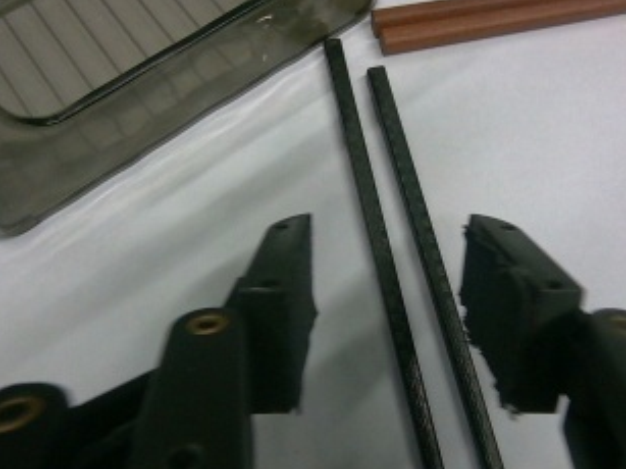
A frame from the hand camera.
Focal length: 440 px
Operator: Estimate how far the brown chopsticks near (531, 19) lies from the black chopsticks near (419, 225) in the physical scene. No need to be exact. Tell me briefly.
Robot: Somewhere around 87 mm.
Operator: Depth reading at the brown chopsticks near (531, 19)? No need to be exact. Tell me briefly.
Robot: About 149 mm from the camera.
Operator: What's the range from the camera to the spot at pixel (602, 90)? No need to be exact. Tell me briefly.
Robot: Roughly 145 mm from the viewpoint.
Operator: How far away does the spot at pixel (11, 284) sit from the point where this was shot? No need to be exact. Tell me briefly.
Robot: Around 138 mm.
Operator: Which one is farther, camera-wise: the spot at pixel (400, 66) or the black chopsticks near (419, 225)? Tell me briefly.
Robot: The spot at pixel (400, 66) is deeper.
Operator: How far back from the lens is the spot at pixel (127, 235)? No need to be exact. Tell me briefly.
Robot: Roughly 140 mm from the viewpoint.
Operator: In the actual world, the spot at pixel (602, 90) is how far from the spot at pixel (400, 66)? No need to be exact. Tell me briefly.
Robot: About 70 mm.
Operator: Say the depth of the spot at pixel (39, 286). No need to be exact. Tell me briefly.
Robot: Around 137 mm.
